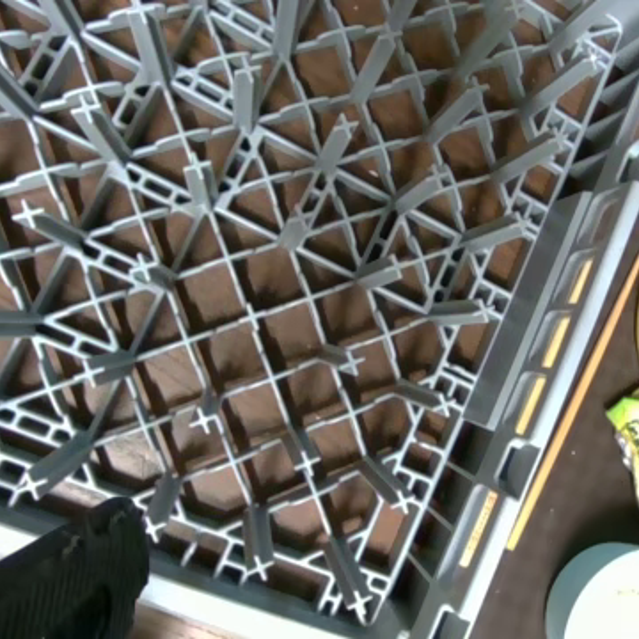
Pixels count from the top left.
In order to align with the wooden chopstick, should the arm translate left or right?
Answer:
Right.
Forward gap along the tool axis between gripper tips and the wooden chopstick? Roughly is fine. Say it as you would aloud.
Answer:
Thirty-three centimetres.
